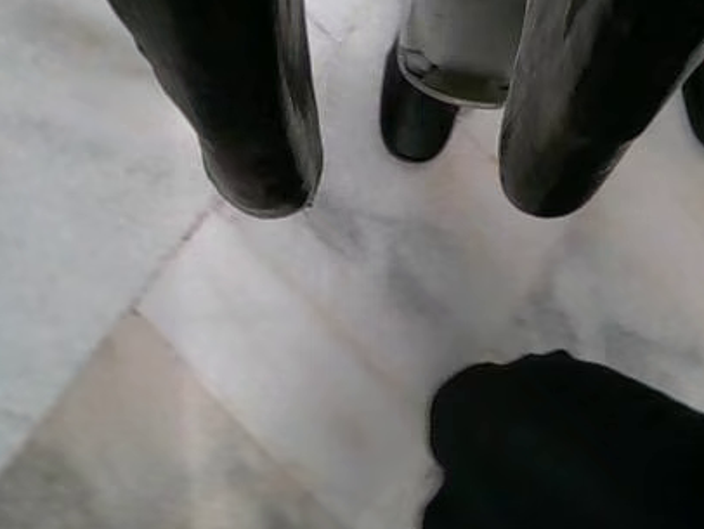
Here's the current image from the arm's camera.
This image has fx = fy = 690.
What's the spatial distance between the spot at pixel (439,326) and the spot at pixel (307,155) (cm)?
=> 55.6
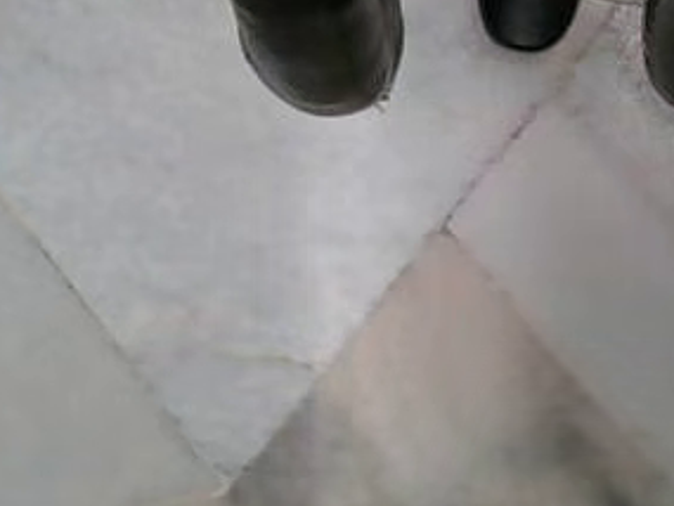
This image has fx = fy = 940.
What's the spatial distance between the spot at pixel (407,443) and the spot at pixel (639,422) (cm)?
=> 16.1
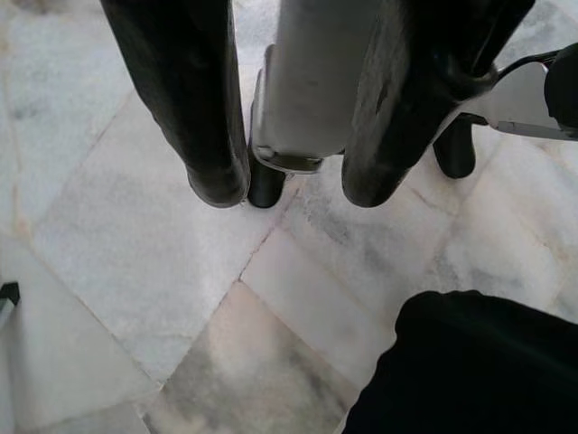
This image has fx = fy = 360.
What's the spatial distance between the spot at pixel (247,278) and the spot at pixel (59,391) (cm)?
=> 36.1
